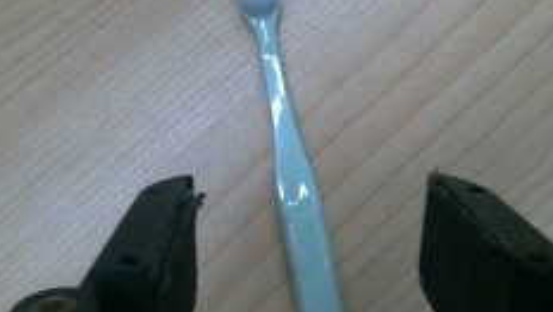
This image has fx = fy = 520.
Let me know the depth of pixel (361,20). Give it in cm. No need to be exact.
16 cm.

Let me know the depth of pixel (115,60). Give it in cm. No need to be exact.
16 cm.

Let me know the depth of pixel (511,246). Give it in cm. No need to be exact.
7 cm.

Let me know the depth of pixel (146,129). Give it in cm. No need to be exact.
15 cm.

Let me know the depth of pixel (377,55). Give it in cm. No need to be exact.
15 cm.

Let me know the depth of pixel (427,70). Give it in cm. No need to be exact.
15 cm.

